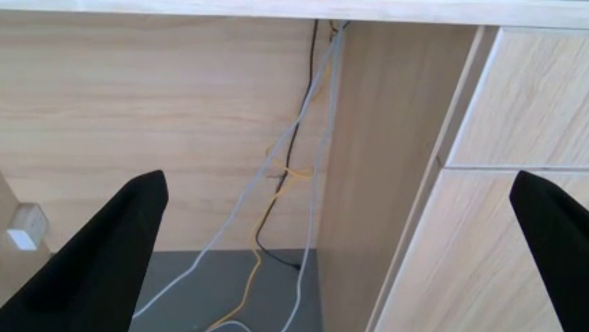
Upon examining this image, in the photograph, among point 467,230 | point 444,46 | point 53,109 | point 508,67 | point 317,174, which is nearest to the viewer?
point 508,67

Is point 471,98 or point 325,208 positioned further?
point 325,208

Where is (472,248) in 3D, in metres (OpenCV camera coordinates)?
(0.183, 0.085, 0.452)

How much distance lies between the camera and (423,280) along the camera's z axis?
19.41 inches

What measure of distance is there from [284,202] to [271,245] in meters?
0.17

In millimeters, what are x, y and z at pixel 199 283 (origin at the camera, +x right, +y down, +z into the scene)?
(-241, 302, 1147)

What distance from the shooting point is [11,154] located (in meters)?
0.97

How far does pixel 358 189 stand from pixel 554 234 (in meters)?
0.57

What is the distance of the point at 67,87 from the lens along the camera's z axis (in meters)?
0.87

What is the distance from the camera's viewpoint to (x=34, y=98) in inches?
34.80

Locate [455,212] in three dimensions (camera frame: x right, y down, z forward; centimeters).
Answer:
(14.8, 4.4, 40.9)

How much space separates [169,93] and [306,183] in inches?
14.05

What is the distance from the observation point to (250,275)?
1160 millimetres

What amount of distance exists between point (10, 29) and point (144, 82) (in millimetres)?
222

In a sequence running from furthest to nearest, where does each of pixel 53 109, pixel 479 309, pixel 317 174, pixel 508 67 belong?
pixel 317 174 > pixel 53 109 > pixel 479 309 > pixel 508 67

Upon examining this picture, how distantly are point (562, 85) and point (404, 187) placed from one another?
0.590ft

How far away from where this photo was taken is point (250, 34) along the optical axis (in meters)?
0.81

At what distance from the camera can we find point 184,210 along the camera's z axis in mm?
1109

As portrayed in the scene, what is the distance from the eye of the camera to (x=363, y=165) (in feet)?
2.09

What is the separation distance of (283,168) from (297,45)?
29.5 centimetres

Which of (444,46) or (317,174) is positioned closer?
(444,46)

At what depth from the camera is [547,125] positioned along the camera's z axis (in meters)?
0.34

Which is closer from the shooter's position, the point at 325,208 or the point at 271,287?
the point at 325,208
